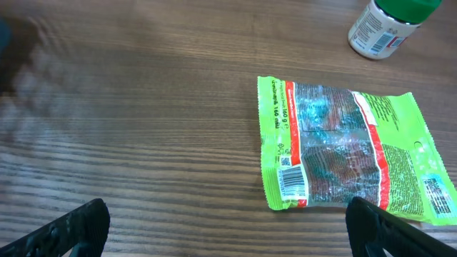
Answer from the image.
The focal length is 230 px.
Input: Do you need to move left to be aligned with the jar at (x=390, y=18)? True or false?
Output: False.
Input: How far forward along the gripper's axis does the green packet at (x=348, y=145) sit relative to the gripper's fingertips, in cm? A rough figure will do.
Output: Approx. 11 cm.
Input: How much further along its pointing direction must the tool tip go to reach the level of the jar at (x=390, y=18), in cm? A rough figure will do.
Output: Approx. 23 cm.
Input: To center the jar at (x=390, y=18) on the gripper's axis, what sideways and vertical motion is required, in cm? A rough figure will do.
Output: 19 cm to the right / 7 cm up.
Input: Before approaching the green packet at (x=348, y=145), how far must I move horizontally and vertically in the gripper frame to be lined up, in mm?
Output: 109 mm to the right / 34 mm down.
